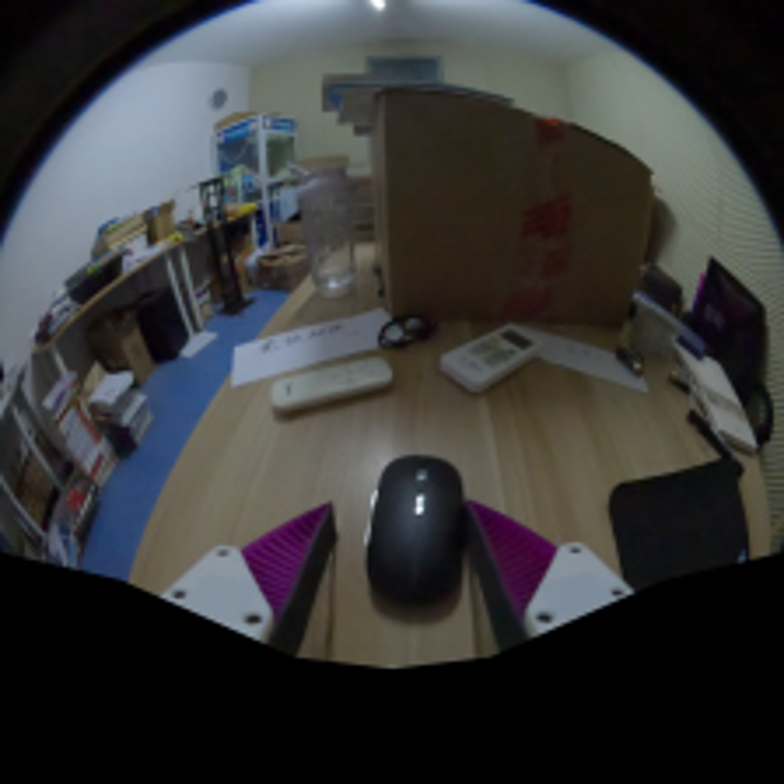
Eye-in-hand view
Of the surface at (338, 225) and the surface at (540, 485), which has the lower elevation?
The surface at (540, 485).
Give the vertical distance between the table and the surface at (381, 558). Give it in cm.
3.3 centimeters.
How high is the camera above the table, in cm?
19.3 centimeters.
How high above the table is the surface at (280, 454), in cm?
0.0 centimeters.
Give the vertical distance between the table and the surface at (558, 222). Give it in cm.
15.6 centimeters.
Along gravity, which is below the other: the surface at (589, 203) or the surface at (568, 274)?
The surface at (568, 274).
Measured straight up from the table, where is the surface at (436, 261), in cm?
8.6 centimeters.
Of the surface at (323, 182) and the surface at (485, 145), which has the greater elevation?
The surface at (485, 145).
